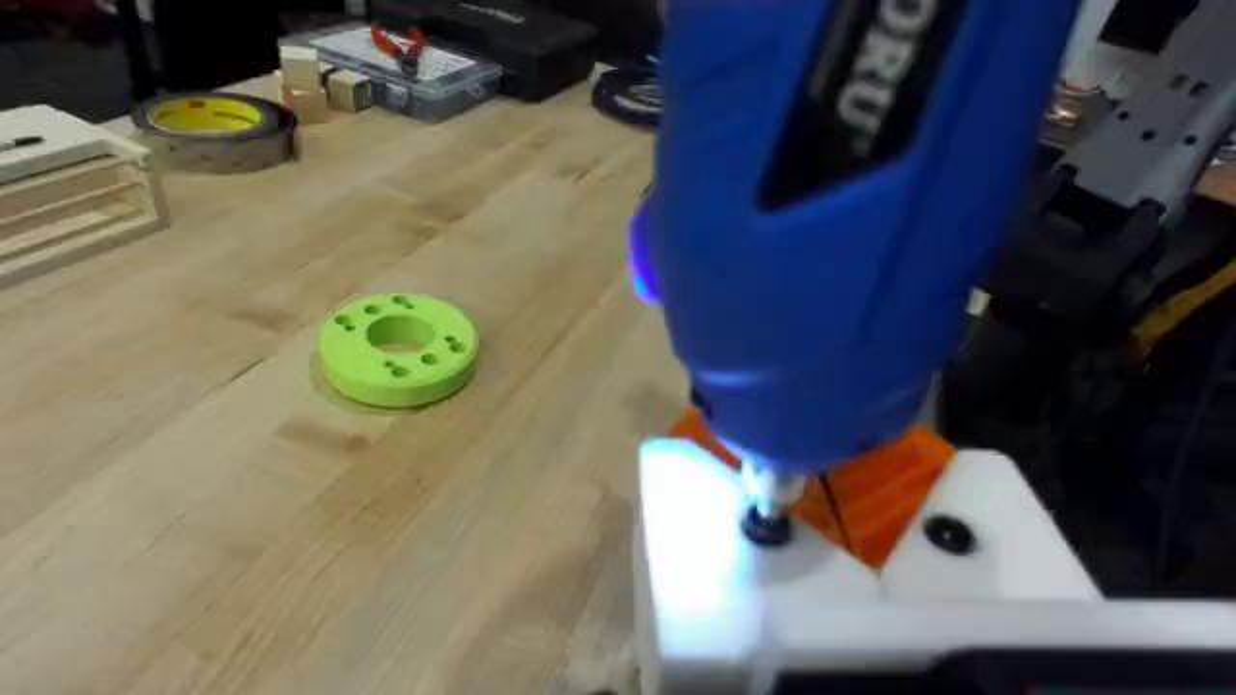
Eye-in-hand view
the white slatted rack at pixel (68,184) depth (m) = 0.442
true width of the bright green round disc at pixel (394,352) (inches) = 3.4
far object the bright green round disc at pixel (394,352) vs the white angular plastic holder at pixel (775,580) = bright green round disc
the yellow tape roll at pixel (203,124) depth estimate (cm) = 58.3
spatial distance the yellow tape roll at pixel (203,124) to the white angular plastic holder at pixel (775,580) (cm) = 63.4
